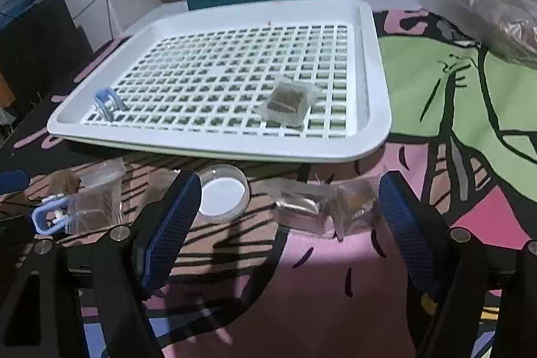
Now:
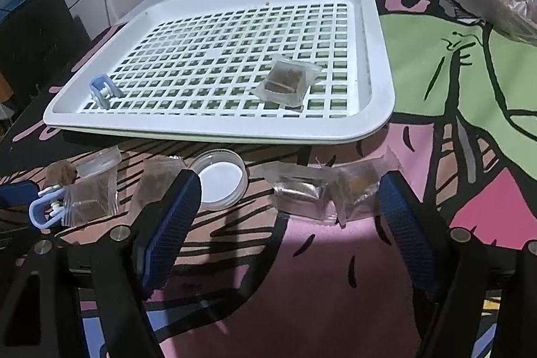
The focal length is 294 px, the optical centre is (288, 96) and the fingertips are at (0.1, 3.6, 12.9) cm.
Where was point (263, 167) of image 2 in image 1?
[265, 183]
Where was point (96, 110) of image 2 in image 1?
[99, 121]
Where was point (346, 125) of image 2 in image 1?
[345, 145]
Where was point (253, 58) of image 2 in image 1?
[255, 78]
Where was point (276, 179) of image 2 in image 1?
[278, 195]
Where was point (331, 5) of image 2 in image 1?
[332, 26]
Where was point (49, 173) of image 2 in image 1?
[52, 181]
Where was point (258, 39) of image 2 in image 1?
[260, 59]
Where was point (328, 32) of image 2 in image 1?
[328, 54]
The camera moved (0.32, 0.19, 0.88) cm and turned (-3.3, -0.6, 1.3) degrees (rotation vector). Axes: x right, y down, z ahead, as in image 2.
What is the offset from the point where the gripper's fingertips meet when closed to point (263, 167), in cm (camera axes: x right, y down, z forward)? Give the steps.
In image 1: (265, 183)
Lens distortion: small
Corrected for the turn = (265, 183) rotated by (3.3, 0.6, -1.3) degrees = (270, 165)
Parallax in x = 270 − 263 = 7 px, too small to triangulate
Depth ≈ 18.4 cm
Right of the camera ≈ -1.6 cm
Down from the camera ≈ 4.6 cm
Offset = (right, down, depth) − fingertips = (-1.6, 4.6, 18.4) − (0.1, 3.6, 12.9) = (-1.7, 1.0, 5.5) cm
Between the fingers? no
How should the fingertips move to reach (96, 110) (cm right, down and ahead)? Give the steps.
In image 1: (99, 121)
Lens distortion: too large to triangulate
Depth ≈ 25.0 cm
Right of the camera ≈ -19.4 cm
Down from the camera ≈ 1.4 cm
Offset = (right, down, depth) − fingertips = (-19.4, 1.4, 25.0) − (0.1, 3.6, 12.9) = (-19.5, -2.2, 12.1) cm
Between the fingers? no
